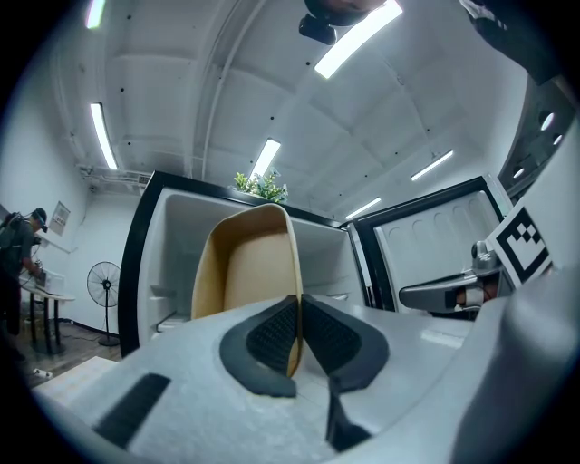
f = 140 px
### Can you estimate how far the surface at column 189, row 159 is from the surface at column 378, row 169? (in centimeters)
443 centimeters

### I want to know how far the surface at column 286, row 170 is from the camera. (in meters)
3.09 meters

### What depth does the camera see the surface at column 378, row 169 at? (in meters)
3.20 meters

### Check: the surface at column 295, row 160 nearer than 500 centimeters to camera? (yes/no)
Yes

